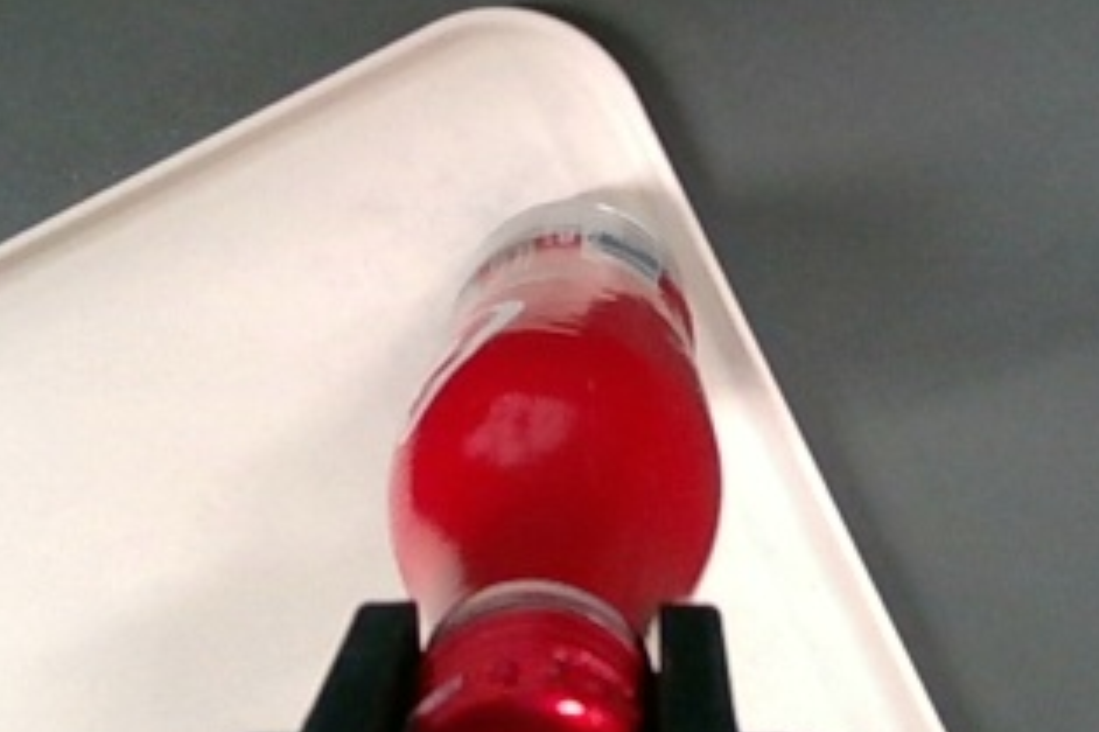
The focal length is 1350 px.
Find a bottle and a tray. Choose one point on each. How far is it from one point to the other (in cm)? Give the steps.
Bottle: pixel (554, 499), depth ~ 17.2 cm
Tray: pixel (40, 530), depth ~ 33.1 cm
Gap across the image ~ 13.9 cm
Depth gap = 33.1 - 17.2 = 15.9 cm
Distance = sqrt(gap across the image**2 + depth gap**2) = sqrt(13.9**2 + 15.9**2) = 21.1 cm
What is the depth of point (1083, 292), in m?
0.315
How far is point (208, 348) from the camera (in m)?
0.324
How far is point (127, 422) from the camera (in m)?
0.327
